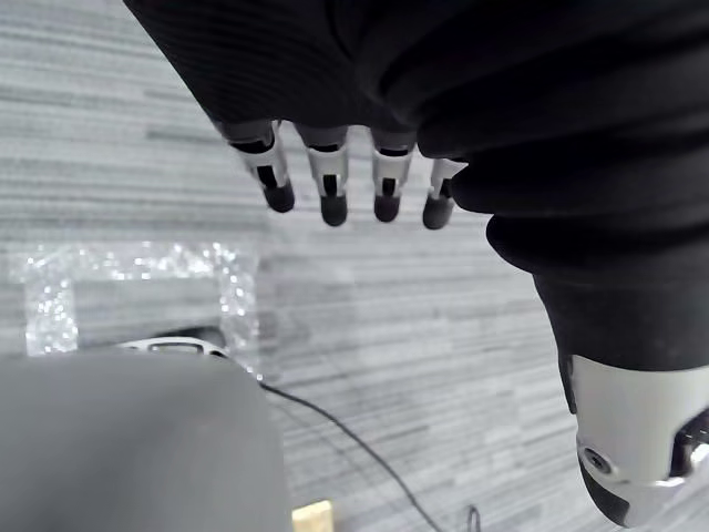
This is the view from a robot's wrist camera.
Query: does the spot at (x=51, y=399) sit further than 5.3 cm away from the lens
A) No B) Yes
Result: B) Yes
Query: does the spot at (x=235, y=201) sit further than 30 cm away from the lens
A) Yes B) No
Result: A) Yes
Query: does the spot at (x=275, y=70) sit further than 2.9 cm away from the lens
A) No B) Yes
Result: B) Yes
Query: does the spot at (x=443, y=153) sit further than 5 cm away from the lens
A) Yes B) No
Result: A) Yes
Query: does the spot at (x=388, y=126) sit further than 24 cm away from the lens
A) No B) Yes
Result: A) No
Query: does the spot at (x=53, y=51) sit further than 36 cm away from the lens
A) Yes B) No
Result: A) Yes
